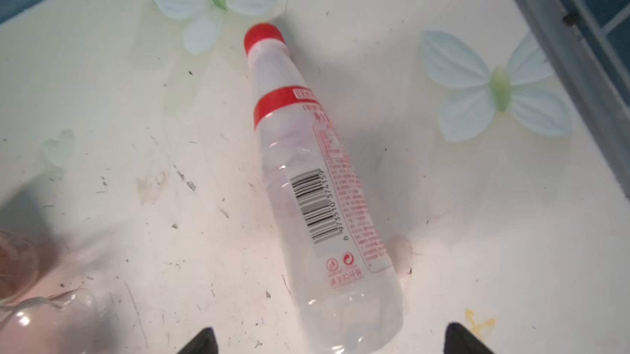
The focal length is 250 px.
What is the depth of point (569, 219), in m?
0.16
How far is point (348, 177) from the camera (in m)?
0.14
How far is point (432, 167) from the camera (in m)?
0.18
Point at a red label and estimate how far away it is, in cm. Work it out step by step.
Position in the image: (288, 95)
Opposite edges: (254, 113), (312, 91)
Apparent span = sqrt((312 - 254)^2 + (113 - 91)^2) = 62 px
True span: about 3.9 cm
Depth = focal length * true span / apparent span = 250 * 3.9 / 62 = 15.7 cm
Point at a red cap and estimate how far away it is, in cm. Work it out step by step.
Position in the image: (264, 31)
Opposite edges: (243, 42), (279, 30)
Apparent span = sqrt((279 - 243)^2 + (42 - 30)^2) = 38 px
True span: about 2.7 cm
Depth = focal length * true span / apparent span = 250 * 2.7 / 38 = 17.8 cm
